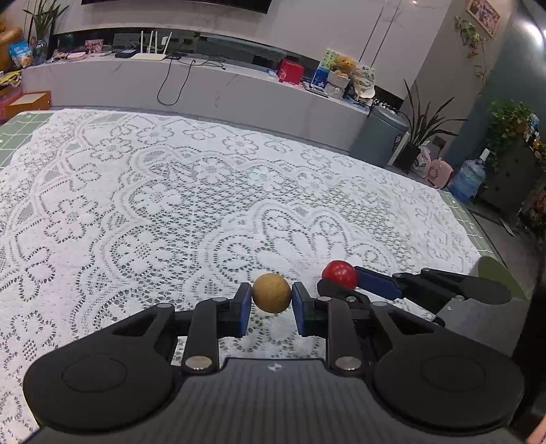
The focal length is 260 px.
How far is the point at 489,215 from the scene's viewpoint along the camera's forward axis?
2069 mm

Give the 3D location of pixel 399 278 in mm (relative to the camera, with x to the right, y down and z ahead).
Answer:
(98, 39, 181)

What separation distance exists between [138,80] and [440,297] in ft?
5.119

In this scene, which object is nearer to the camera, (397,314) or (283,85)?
(397,314)

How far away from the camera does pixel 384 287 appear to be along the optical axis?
0.612ft

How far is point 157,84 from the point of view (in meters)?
1.144

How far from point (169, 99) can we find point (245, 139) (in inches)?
44.57

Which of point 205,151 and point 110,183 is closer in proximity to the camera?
point 110,183

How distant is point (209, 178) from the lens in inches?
12.15

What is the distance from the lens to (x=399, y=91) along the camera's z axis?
5.084ft

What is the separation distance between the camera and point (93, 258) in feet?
0.595

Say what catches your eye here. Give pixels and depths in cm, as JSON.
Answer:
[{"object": "table", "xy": [102, 212], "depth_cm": 21.8}, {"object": "tan round fruit", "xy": [272, 292], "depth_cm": 14.5}, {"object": "long pale counter", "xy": [212, 95], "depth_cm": 125.7}]

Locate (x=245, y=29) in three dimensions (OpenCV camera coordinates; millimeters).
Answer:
(-171, -1200, 1190)

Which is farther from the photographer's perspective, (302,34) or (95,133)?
(302,34)

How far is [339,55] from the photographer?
133.7 centimetres

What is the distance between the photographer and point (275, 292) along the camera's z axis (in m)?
0.145

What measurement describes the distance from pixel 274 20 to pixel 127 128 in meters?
1.386

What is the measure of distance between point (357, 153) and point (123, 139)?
143.4cm
